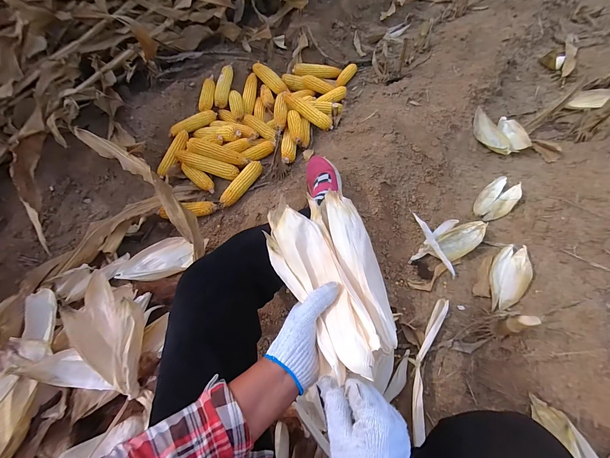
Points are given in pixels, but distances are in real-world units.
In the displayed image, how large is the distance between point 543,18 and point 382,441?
206.1 cm

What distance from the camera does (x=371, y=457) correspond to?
251mm

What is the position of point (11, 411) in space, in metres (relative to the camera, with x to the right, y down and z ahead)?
(-0.571, 0.355, 0.532)

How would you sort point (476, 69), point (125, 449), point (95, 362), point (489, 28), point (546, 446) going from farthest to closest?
point (489, 28)
point (476, 69)
point (95, 362)
point (546, 446)
point (125, 449)

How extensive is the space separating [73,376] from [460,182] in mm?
1212

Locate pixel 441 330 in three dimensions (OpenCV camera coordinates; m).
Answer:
(0.368, 0.274, 0.736)

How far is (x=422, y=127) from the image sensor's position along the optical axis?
101.0 cm

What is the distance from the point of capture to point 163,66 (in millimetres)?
1135

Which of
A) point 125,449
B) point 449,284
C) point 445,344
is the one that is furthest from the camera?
point 449,284

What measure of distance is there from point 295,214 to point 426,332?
0.532 meters

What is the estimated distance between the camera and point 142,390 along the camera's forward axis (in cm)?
55.4

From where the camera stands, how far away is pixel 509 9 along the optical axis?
139.0 centimetres

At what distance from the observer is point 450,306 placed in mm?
766

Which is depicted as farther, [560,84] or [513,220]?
[560,84]

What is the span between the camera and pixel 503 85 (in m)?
1.219

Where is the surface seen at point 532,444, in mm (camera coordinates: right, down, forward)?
(272, 257, 326)

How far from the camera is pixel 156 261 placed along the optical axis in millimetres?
768

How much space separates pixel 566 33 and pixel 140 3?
207.1cm

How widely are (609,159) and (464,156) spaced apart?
46.8 centimetres

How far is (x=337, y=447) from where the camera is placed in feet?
0.885

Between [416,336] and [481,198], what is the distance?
1.811 feet

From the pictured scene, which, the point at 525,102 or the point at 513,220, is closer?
the point at 513,220

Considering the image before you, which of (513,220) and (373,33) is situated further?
(373,33)
